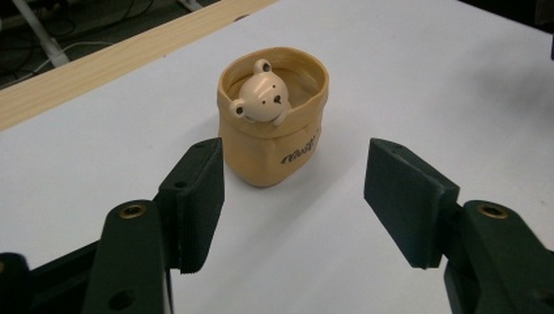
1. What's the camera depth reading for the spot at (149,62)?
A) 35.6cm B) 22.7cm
A)
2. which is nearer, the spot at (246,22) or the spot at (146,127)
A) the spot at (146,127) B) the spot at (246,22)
A)
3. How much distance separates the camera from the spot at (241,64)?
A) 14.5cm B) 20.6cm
B)
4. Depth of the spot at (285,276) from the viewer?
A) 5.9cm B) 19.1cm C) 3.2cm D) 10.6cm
B)
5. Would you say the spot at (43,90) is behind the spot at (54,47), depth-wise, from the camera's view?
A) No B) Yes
A)
